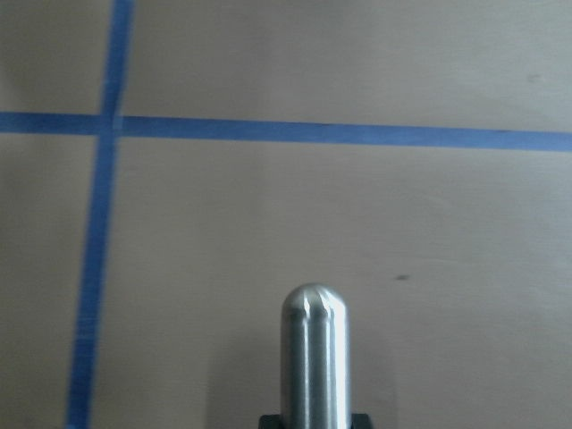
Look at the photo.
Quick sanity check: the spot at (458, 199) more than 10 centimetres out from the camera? Yes.
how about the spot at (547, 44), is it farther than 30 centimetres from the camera No.
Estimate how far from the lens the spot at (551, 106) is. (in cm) 19.3 centimetres.
